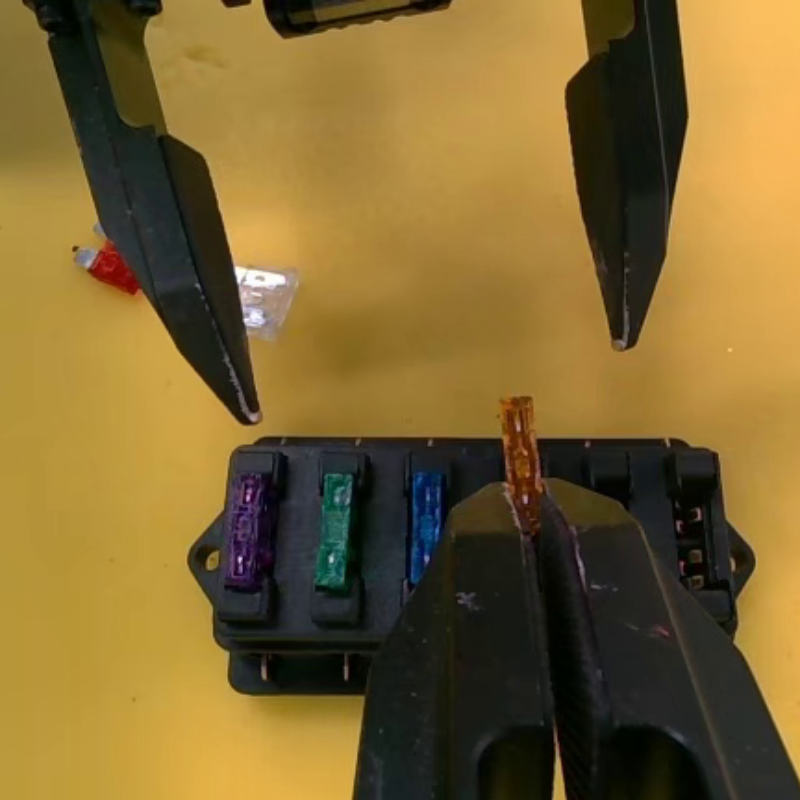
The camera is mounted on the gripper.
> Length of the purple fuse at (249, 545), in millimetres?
It measures roughly 22mm.
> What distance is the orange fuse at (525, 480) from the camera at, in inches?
The depth is 3.7in.
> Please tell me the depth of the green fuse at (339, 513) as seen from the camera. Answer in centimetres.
Around 13.6cm.
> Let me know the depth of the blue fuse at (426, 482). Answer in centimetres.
13.9cm or so.
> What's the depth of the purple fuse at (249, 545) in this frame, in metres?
Looks like 0.133m.
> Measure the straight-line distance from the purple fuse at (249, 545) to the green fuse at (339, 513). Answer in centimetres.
Looks like 1.7cm.
